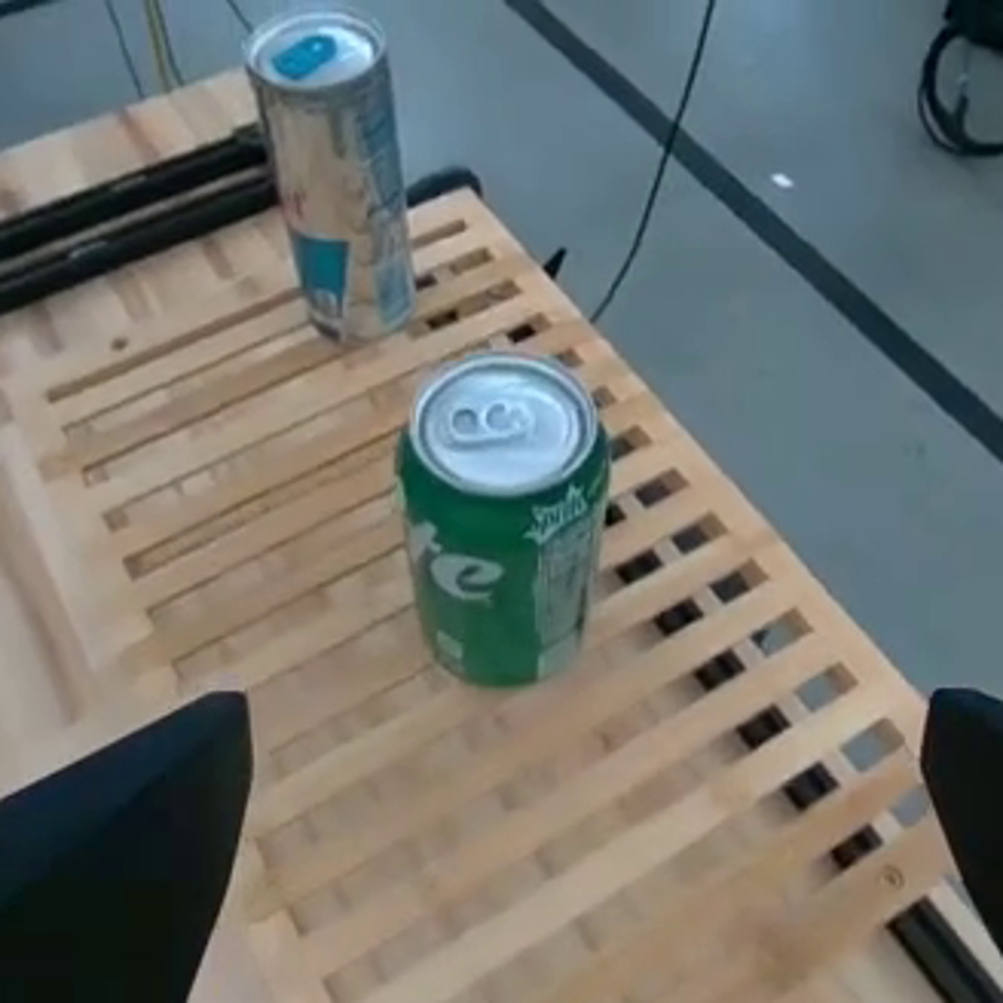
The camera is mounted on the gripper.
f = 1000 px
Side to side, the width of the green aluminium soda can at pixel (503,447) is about 58 mm.
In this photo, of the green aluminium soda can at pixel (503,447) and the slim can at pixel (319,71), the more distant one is the slim can.
